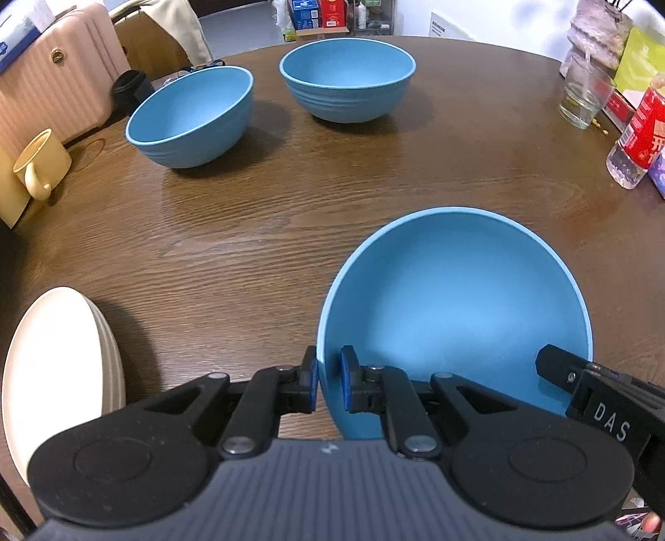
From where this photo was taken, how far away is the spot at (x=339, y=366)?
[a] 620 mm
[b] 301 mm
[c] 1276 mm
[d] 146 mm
[d]
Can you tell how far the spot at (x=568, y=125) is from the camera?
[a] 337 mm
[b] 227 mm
[a]
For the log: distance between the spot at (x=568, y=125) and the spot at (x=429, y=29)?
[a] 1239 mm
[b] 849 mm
[a]
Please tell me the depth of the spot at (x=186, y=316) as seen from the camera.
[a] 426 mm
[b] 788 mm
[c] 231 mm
[c]
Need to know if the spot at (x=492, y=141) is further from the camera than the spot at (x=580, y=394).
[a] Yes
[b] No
[a]
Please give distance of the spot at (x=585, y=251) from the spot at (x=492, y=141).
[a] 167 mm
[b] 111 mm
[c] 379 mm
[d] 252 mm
[a]
